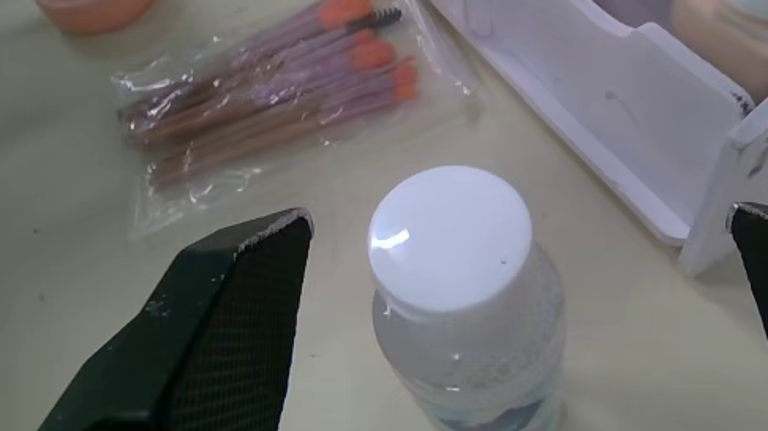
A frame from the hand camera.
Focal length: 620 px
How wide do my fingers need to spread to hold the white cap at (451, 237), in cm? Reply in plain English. Measured across, the white cap at (451, 237) comes to 2.2 centimetres.
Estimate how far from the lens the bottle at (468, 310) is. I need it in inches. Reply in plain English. The camera sees the bottle at (468, 310) at a depth of 3.1 inches.
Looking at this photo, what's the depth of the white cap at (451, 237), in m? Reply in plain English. The white cap at (451, 237) sits 0.081 metres from the camera.
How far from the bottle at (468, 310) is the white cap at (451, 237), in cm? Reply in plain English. The segment joining the white cap at (451, 237) and the bottle at (468, 310) has a length of 1.0 centimetres.
